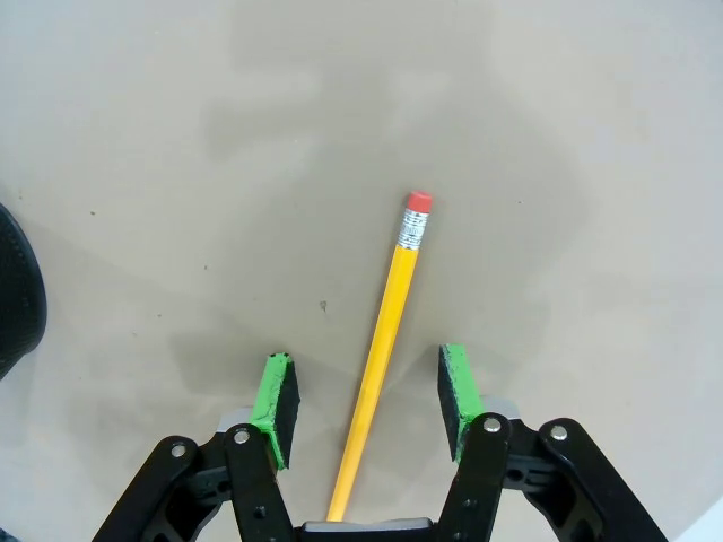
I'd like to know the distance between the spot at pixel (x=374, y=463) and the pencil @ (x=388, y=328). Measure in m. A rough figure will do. 0.07 metres
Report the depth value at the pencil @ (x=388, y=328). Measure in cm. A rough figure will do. 14 centimetres
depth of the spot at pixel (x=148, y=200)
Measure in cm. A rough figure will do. 12 centimetres
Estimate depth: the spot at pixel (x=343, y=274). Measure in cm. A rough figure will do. 13 centimetres
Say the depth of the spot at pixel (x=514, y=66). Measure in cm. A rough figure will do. 11 centimetres
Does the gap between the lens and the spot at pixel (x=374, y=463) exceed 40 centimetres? No
